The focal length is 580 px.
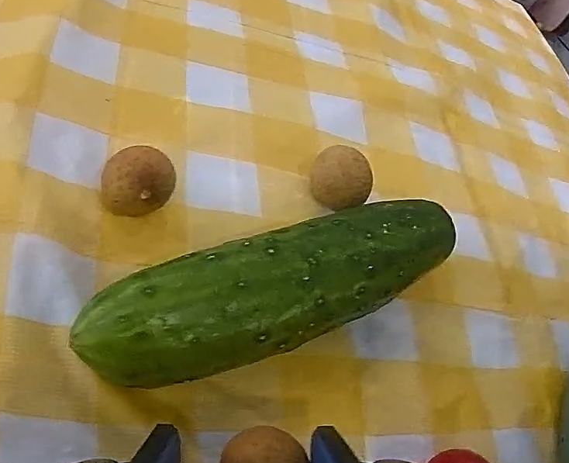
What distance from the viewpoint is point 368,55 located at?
1.074ft

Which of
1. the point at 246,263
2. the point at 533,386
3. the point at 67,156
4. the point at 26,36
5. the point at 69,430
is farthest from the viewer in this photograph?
the point at 533,386

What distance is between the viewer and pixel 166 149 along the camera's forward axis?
22.1 cm

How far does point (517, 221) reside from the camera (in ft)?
1.013

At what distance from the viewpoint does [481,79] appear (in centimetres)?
38.8

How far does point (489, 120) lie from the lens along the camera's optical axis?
35.8 cm

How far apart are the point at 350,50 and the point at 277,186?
131 millimetres

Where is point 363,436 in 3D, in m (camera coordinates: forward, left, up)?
(0.188, -0.027, -0.069)

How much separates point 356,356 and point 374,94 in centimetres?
15.8

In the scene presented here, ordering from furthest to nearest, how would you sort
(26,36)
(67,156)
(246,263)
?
(26,36), (67,156), (246,263)

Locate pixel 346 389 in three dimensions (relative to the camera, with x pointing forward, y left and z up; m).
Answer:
(0.195, -0.022, -0.054)

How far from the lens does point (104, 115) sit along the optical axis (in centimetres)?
21.6

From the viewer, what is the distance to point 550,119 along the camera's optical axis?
412 millimetres

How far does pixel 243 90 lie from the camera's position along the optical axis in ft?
0.856

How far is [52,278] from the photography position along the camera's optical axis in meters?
0.164

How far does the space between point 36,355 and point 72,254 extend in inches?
1.44

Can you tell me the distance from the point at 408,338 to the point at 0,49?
20.2cm

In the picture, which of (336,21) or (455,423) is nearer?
(455,423)

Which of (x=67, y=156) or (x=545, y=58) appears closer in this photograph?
(x=67, y=156)

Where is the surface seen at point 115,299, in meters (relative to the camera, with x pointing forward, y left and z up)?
(0.150, 0.045, -0.018)

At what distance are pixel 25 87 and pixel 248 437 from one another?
0.150 meters

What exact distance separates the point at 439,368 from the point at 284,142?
4.56 inches

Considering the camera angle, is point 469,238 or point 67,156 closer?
point 67,156
